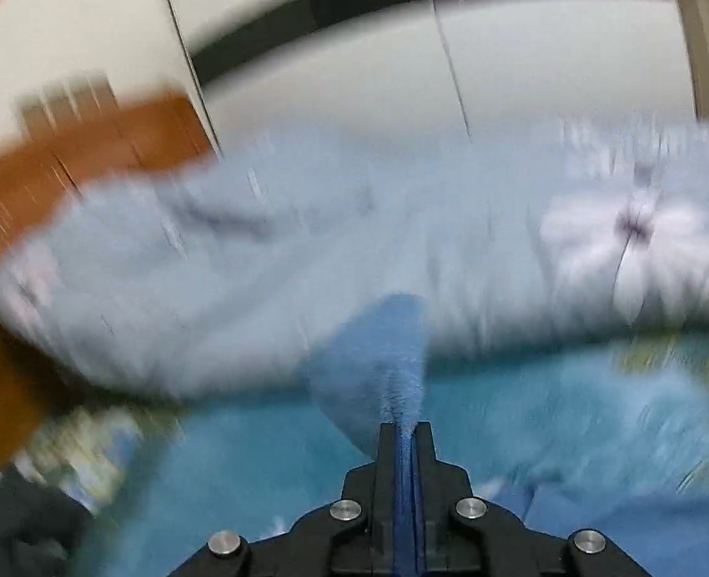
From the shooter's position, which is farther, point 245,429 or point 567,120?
point 567,120

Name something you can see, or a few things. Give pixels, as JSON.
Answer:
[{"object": "blue garment", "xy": [382, 355]}]

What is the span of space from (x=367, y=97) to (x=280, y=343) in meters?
1.330

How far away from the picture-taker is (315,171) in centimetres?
100.7

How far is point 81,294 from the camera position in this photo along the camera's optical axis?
529 mm

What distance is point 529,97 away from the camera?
125.9cm

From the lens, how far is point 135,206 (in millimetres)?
693

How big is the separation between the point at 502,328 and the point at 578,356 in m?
0.079

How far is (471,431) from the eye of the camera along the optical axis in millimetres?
289

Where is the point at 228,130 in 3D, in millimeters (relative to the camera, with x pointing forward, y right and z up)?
(1643, -605, 755)

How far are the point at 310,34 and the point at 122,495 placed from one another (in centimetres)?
164.9

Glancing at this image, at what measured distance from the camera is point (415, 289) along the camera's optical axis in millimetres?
392

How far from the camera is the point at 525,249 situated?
0.368m

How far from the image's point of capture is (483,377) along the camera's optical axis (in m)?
0.333

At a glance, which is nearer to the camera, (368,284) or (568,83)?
(368,284)

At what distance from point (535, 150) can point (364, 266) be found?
1.660ft

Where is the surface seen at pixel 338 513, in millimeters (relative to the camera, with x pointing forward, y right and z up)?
(75, -5, -50)

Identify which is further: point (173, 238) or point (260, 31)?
point (260, 31)
